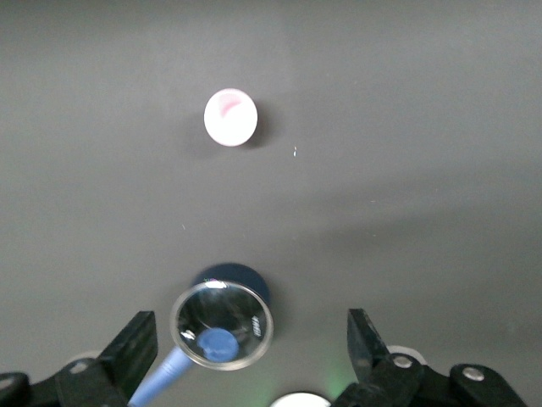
Question: Tell me whether the point at <57, 28> is closer to the camera than the point at <392, 318>.
Answer: Yep

Question: Tell me whether the point at <113, 299> is closer to the camera than the point at <293, 91>.
Answer: Nope

Question: Tell me whether the point at <281, 89> is closer to the camera than the point at <120, 328>.
Answer: Yep

Question: Compute the depth of the point at <474, 240> in camera coordinates.
Answer: 60.8 centimeters

Question: Find the distance between the point at <474, 240> and the point at <57, 28>.
Answer: 80.0 centimeters

